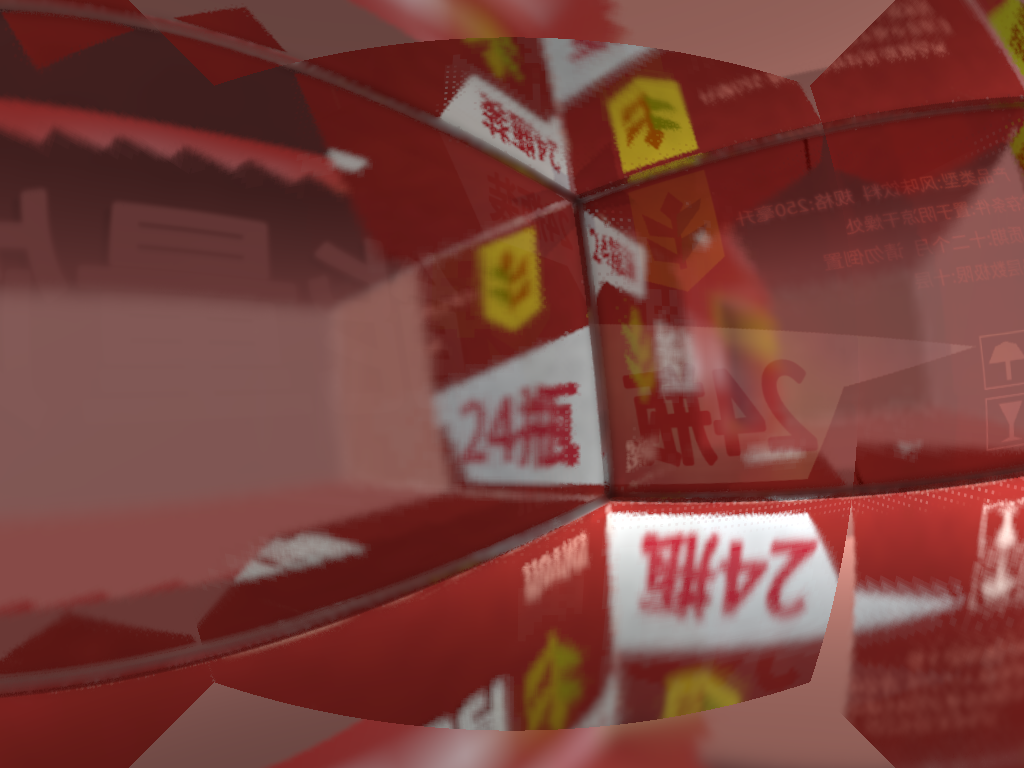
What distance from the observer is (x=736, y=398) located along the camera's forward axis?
182 millimetres

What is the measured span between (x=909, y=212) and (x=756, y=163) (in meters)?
0.077

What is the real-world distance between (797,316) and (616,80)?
12.2cm

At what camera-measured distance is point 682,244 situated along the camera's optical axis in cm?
19.5

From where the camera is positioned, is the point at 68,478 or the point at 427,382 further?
the point at 427,382

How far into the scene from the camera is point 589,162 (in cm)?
19.1

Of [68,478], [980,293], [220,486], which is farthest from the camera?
[980,293]

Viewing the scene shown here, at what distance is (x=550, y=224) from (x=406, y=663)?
193 millimetres

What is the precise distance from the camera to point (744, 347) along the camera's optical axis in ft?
0.586

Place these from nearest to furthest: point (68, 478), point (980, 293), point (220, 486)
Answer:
point (68, 478) → point (220, 486) → point (980, 293)

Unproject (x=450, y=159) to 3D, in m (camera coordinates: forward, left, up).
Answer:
(0.156, 0.024, 0.087)

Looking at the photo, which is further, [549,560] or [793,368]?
[793,368]

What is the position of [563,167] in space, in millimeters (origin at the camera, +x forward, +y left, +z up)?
(195, -25, 105)

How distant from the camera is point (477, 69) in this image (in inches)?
4.81

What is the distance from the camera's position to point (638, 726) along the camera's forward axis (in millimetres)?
52

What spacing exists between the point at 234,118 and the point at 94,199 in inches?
1.79

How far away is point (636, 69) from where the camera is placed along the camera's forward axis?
124 millimetres

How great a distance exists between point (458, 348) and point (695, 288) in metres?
0.118

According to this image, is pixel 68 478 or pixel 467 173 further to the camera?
pixel 467 173

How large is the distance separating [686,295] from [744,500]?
3.90 inches

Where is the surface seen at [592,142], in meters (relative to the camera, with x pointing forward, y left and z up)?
(0.174, -0.036, 0.107)

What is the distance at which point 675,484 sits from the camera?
0.200 metres

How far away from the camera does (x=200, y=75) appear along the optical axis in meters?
0.079
